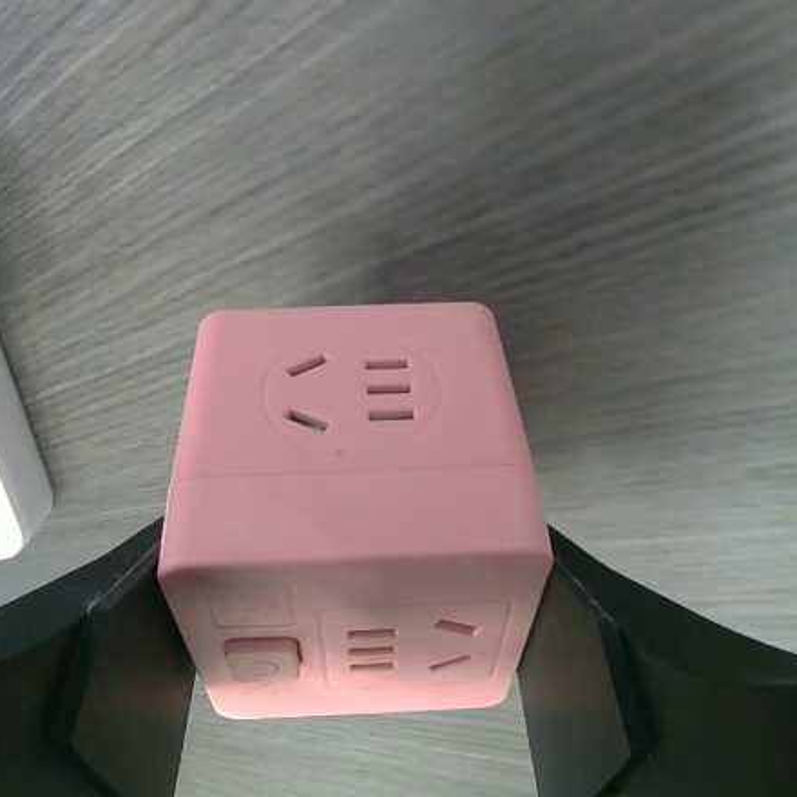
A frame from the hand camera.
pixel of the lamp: Lamp not found.
depth of the pink cube plug near (355, 489): 108 millimetres.
